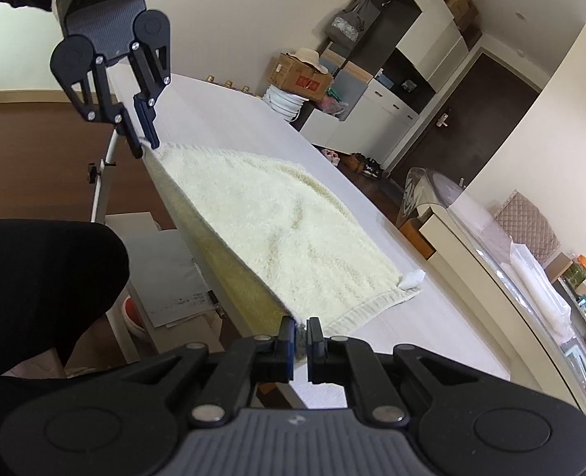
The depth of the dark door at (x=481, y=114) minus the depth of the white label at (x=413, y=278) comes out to 233.5 centimetres.
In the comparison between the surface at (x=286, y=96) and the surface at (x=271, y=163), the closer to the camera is the surface at (x=271, y=163).
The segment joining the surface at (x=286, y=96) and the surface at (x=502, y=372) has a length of 207.8 centimetres.
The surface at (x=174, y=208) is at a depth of 21.3 centimetres.
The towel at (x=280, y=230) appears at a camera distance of 27.1 centimetres.
